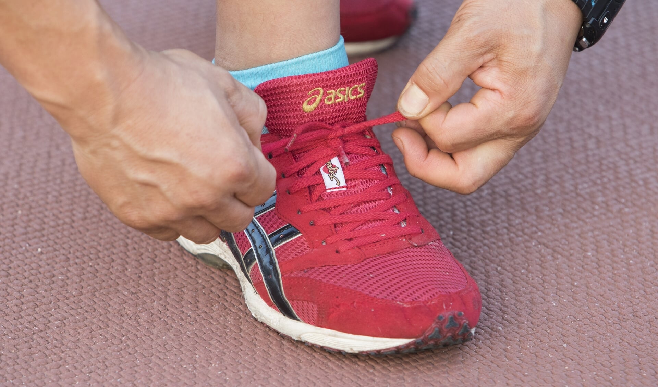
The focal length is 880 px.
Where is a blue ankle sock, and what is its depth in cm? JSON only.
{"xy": [294, 66], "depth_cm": 61.7}
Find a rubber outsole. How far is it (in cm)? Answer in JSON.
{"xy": [325, 336], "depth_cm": 57.3}
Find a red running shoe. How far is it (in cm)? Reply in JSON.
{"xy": [341, 232], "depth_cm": 59.4}
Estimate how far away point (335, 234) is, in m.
0.594
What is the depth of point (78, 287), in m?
0.643
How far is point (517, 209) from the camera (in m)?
0.733
